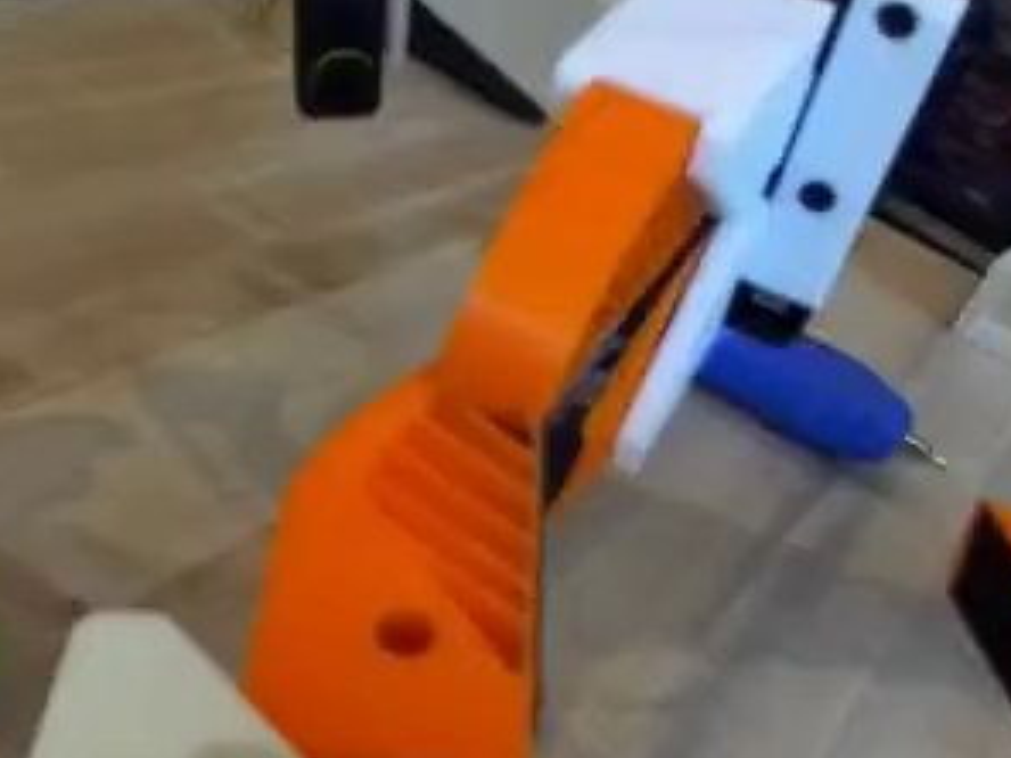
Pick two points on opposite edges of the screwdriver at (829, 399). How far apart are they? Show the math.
Physical span ≈ 4.5 cm
Endpoints: (806, 446), (849, 361)
Span in pixels = √((849 - 806)² + (446 - 361)²) = 95 px
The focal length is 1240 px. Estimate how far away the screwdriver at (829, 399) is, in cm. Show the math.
Distance from the camera = focal length × physical span / span in pixels = 1240 × 4.5 / 95 = 58.7 cm
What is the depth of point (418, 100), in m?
0.829
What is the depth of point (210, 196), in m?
0.625
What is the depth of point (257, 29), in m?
0.834
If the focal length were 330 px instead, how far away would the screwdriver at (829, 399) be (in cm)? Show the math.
Distance from the camera = focal length × physical span / span in pixels = 330 × 4.5 / 95 = 15.6 cm
